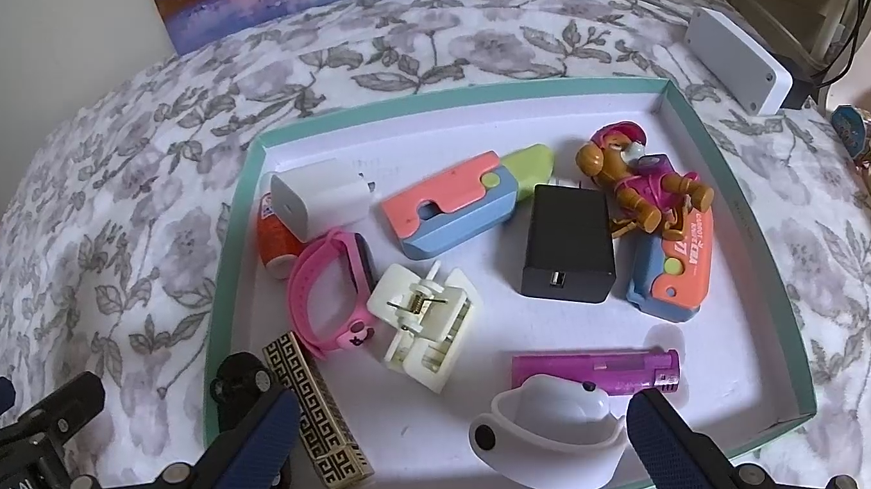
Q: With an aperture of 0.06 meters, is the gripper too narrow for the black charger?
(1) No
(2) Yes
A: (1) No
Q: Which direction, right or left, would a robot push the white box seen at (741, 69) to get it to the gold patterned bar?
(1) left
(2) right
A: (1) left
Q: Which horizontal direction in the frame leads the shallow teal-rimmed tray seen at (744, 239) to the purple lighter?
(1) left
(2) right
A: (1) left
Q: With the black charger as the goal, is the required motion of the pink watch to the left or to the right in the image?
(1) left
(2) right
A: (2) right
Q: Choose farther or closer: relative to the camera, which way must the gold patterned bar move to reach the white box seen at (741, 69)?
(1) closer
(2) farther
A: (2) farther
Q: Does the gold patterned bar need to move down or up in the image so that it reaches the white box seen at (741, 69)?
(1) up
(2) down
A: (1) up
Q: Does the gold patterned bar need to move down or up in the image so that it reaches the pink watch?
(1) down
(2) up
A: (2) up
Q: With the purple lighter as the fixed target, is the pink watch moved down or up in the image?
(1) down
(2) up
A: (1) down
